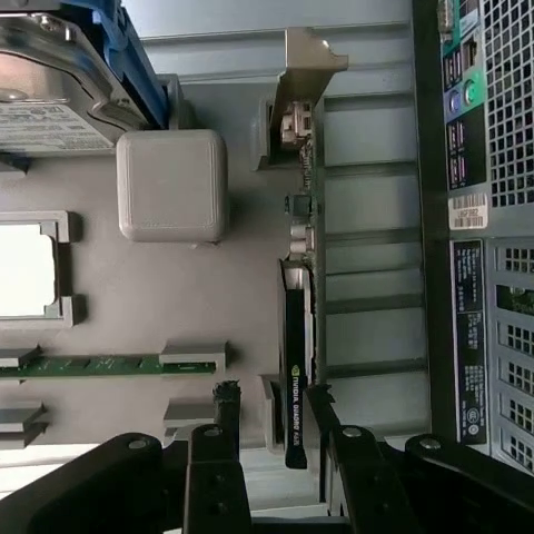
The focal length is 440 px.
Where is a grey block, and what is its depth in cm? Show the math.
Position in the image: (170, 184)
Edge pixels: (170, 130), (174, 241)
Size in pixels = √((174 − 170)² + (241 − 130)²) = 111 px
Actual size ≈ 2.9 cm
Depth = focal length × actual size ÷ size in pixels = 440 × 2.9 ÷ 111 = 11.5 cm
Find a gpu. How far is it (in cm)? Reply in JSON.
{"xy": [298, 334], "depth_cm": 18.4}
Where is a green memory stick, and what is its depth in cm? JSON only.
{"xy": [99, 365], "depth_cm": 24.1}
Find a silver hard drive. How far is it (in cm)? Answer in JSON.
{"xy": [6, 90], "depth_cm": 13.8}
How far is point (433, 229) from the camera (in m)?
0.246
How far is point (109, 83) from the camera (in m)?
0.141
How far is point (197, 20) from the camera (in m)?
0.251
